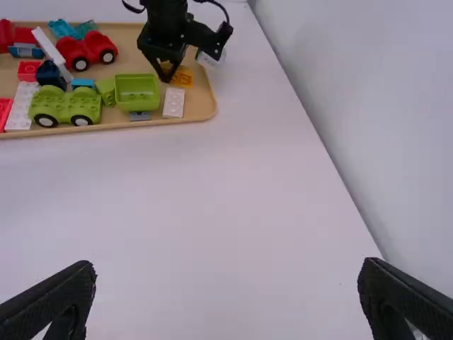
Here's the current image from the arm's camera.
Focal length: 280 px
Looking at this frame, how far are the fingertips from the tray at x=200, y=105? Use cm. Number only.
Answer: 43.0
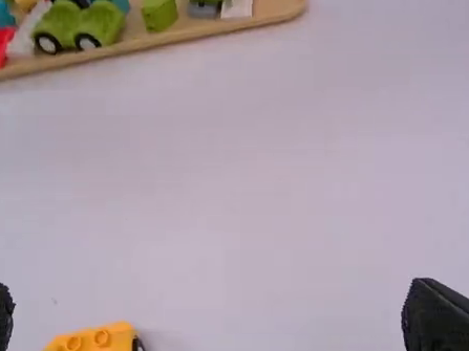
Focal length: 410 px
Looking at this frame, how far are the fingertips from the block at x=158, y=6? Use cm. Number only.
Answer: 38.4
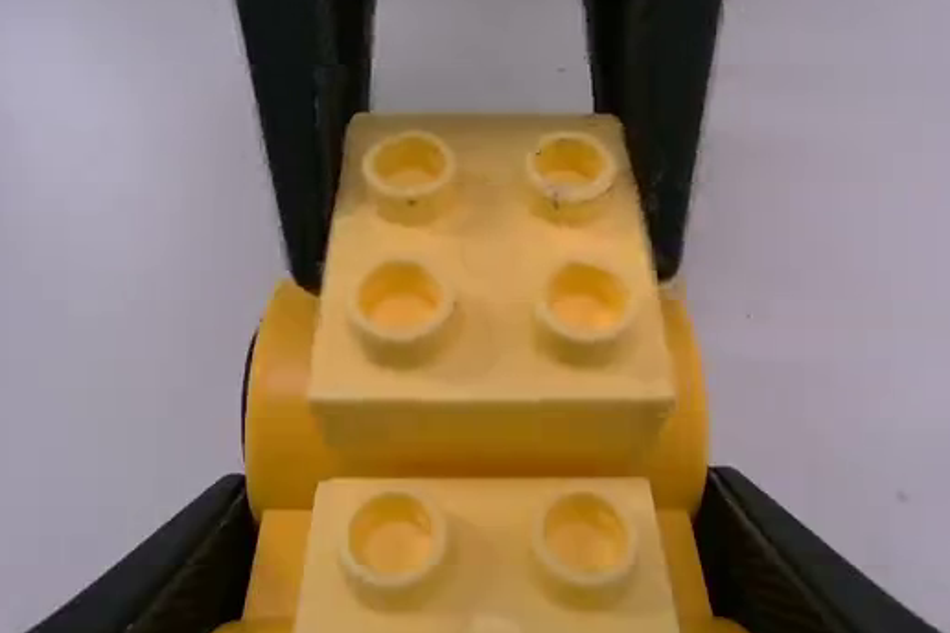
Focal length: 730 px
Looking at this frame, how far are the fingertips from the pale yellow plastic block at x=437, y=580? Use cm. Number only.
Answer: 3.8
